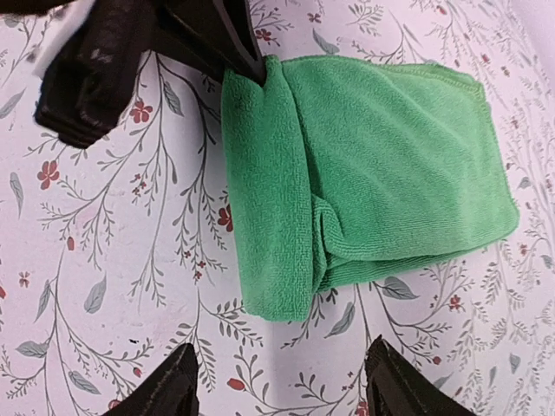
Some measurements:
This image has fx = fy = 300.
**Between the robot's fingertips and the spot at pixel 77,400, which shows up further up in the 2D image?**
the robot's fingertips

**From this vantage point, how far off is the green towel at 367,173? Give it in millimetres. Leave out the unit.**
168

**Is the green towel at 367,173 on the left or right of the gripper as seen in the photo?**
right

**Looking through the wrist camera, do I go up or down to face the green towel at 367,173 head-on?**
up

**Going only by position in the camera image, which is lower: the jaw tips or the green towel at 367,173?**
the jaw tips

